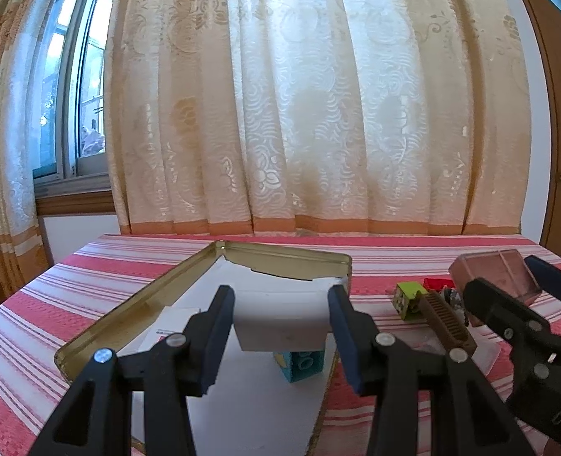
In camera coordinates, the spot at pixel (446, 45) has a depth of 36 centimetres.
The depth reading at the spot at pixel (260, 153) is 46 centimetres.
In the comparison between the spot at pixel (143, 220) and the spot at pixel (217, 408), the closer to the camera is the spot at pixel (217, 408).
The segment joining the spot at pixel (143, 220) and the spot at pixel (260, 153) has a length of 32 centimetres.
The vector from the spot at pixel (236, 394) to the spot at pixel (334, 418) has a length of 8 centimetres.
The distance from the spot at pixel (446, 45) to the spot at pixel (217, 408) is 72 centimetres.
